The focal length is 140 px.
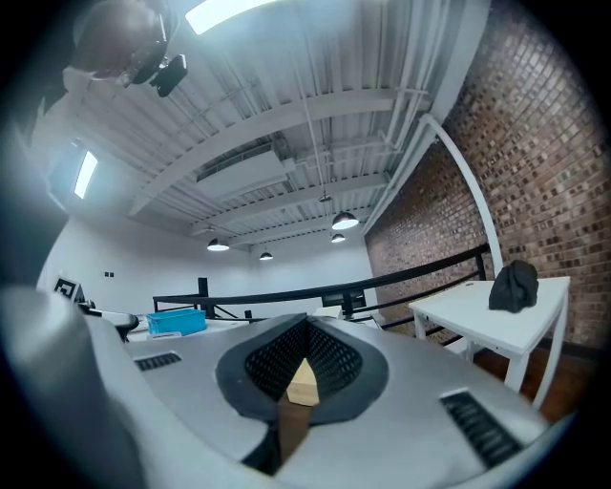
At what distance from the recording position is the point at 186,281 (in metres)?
3.702

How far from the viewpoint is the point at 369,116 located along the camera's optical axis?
64.54 inches

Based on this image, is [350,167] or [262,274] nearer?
[350,167]

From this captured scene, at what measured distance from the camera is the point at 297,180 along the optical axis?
307.3 cm

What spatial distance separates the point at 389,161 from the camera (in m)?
2.657

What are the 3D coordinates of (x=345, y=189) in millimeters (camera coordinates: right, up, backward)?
(902, 1243, -3162)

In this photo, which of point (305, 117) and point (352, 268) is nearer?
point (305, 117)

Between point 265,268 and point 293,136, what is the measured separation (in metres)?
5.520

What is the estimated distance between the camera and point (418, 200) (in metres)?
2.136

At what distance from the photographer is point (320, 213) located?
5023 millimetres

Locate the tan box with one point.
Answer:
(303,384)

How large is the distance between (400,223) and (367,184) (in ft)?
3.944

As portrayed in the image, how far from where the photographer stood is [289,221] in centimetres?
531.0

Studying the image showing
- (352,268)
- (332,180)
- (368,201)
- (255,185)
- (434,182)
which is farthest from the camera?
(352,268)

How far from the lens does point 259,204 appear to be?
11.817ft

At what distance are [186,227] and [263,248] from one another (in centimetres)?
335.6

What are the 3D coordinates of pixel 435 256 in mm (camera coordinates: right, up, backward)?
(2231, -230, -1980)

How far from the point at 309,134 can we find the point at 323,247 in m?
4.834
